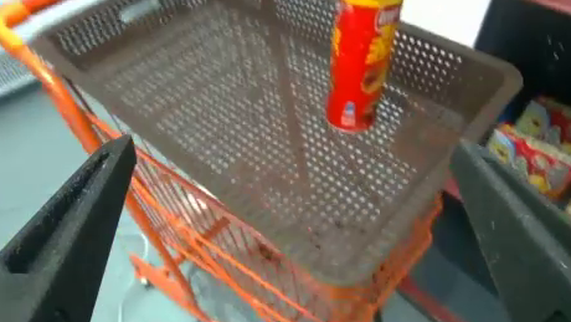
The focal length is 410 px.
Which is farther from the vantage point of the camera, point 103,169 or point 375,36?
point 375,36

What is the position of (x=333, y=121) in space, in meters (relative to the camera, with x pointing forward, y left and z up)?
(0.539, -0.060, 0.050)

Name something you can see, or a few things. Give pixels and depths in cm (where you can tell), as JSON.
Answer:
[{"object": "brown basket", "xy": [174, 34], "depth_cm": 64.5}, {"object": "cart", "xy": [235, 287]}]

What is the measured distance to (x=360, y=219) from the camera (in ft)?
1.53

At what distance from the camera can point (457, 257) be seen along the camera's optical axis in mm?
1139

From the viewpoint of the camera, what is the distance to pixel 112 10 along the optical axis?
1.978 feet

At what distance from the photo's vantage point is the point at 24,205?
132.7 centimetres

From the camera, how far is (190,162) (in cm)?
43.0

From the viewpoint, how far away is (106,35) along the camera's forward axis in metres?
0.61

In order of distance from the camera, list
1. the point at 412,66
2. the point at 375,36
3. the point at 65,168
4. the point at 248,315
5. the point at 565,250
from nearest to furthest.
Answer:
1. the point at 565,250
2. the point at 375,36
3. the point at 412,66
4. the point at 248,315
5. the point at 65,168

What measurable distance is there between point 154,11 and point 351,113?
0.36 meters

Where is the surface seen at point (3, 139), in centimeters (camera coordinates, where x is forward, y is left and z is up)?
(147.1, 104.1, 7.8)

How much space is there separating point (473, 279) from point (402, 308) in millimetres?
198

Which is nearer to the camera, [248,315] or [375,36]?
[375,36]

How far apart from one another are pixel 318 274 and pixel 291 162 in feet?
0.65

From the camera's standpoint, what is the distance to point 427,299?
108.8 centimetres

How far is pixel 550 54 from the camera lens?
0.81m

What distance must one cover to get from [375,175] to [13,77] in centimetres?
162.6
